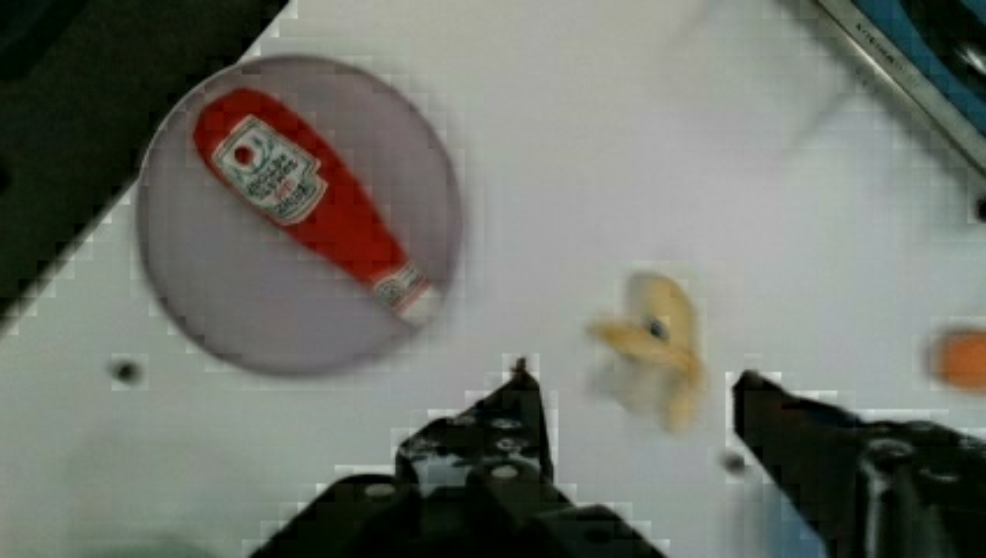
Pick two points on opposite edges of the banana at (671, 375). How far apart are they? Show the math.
Real span ~ 10.9 cm
Endpoints: (631, 298), (694, 420)
Span in the image = sqrt((694 - 631)**2 + (420 - 298)**2) = 137 px
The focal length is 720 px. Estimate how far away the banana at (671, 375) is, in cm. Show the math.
Distance from the camera = focal length * real span / span in the image = 720 * 10.9 / 137 = 57.3 cm
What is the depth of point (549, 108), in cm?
56.4
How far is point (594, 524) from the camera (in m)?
0.085
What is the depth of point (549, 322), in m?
0.564
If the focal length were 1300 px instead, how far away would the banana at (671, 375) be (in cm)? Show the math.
Distance from the camera = focal length * real span / span in the image = 1300 * 10.9 / 137 = 103.4 cm
